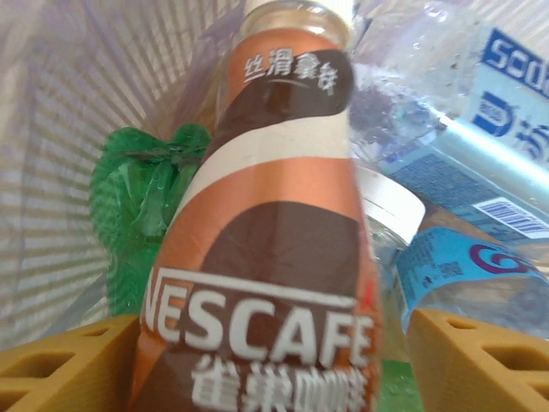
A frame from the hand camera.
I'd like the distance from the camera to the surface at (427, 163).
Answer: 12.7 centimetres.
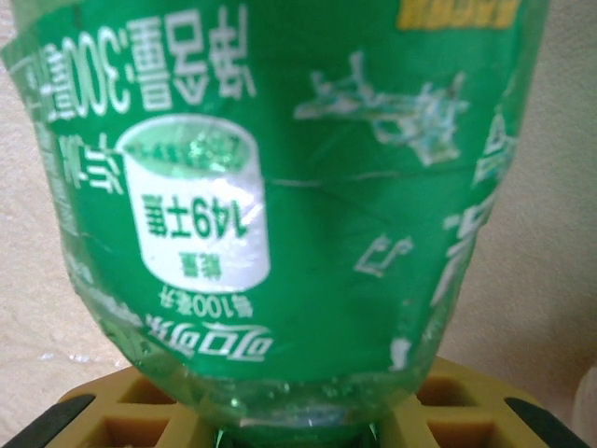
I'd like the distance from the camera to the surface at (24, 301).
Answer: 9.8 centimetres.
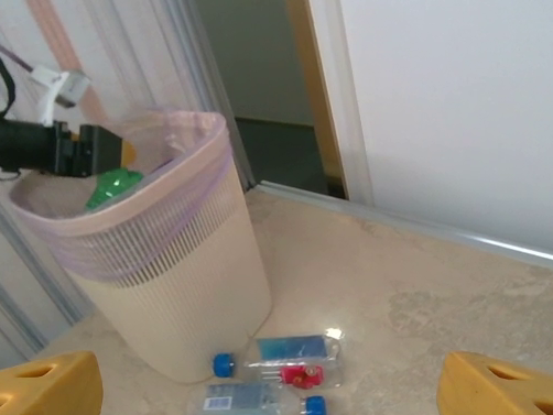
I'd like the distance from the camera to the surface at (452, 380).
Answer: 8.8 centimetres.
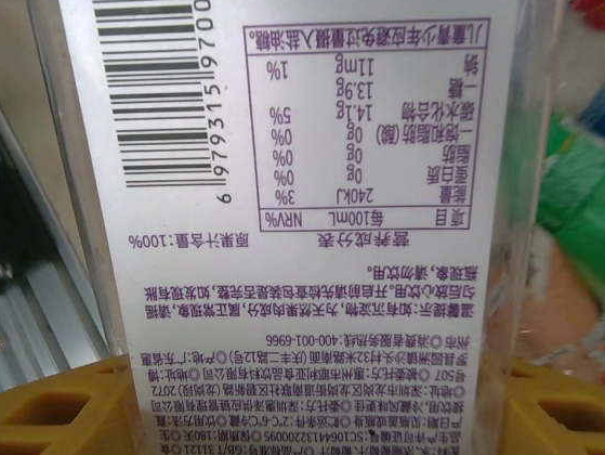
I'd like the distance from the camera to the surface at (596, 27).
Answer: 25.8 centimetres.
